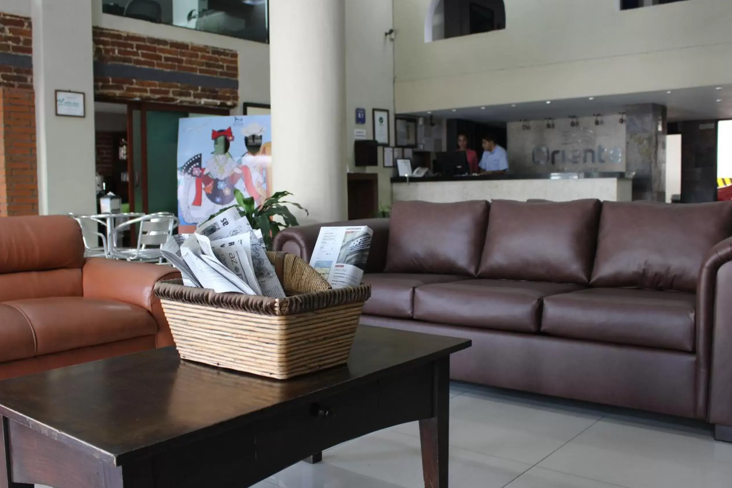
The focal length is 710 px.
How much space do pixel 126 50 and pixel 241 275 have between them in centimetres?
673

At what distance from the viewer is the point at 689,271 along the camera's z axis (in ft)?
11.2

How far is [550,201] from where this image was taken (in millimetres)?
3984

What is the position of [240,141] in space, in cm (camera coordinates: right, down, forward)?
(-145, -118, 817)

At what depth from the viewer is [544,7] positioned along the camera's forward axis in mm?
10314

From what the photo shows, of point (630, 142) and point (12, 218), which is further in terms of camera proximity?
point (630, 142)

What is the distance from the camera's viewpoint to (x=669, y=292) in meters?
3.42

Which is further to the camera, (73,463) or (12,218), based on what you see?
(12,218)

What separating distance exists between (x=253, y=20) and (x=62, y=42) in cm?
295

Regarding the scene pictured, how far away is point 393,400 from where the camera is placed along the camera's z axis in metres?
2.06

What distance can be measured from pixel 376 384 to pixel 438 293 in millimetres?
1681

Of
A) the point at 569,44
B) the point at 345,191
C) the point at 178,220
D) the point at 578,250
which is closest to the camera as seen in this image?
the point at 578,250

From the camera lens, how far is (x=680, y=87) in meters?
9.45

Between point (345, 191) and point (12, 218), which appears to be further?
point (345, 191)

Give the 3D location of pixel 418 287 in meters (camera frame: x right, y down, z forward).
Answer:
(0.27, 0.23, 3.73)

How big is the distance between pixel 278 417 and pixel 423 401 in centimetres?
65

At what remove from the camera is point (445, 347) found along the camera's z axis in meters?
2.15

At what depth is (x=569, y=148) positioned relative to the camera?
509 inches

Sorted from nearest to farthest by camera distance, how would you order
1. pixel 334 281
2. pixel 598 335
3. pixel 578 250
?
pixel 334 281
pixel 598 335
pixel 578 250

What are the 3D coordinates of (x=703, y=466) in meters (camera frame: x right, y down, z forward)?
(1.23, 0.81, 2.63)

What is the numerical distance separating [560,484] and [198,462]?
146cm

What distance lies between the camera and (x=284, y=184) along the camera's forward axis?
5918 mm

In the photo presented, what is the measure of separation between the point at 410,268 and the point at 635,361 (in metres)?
1.62
